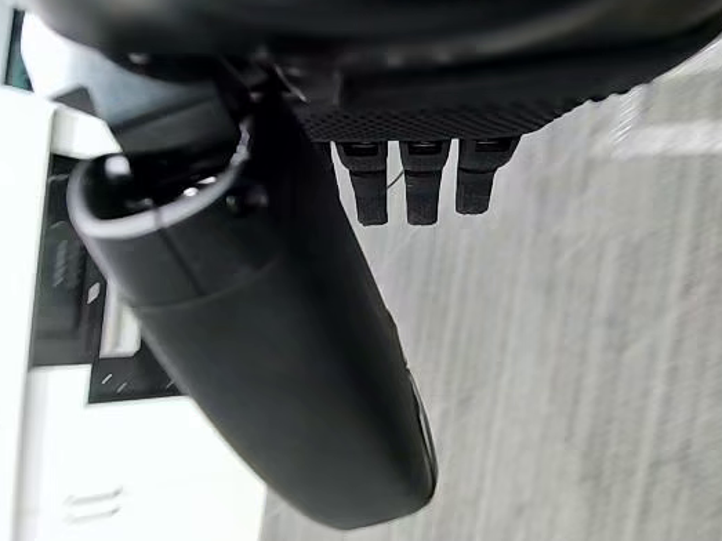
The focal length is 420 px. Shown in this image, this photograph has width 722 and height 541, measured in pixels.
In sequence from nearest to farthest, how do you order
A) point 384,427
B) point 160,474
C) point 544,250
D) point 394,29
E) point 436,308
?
point 394,29
point 384,427
point 544,250
point 436,308
point 160,474

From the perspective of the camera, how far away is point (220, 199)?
0.044 metres

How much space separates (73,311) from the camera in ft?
3.784

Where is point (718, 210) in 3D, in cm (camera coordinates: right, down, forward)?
(48.3, -8.1, 51.8)

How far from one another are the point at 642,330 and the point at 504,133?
0.645 meters

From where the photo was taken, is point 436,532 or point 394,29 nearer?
point 394,29

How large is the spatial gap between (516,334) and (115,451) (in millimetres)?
1181

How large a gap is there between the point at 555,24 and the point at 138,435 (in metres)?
1.503

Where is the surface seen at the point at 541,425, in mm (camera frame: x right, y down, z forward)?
(315, 271, 706)

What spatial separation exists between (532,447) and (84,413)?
1160 mm

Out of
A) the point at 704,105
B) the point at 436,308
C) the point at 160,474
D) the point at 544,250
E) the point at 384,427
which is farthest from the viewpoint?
the point at 160,474

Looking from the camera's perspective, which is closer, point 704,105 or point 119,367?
point 704,105

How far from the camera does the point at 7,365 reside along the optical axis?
108.8 centimetres

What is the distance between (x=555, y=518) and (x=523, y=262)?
0.434 metres

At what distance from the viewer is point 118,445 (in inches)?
49.67

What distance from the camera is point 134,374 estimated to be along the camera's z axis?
958 millimetres

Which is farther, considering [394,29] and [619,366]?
[619,366]

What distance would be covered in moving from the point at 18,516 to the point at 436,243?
1.291 meters

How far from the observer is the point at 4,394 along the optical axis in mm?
1092

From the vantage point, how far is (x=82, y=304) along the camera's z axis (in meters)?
1.161

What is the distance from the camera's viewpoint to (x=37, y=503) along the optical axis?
1.171 metres

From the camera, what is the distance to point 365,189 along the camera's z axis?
15.1 centimetres

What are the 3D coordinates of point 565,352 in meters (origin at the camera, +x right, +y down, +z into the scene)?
(0.347, 0.140, 0.682)
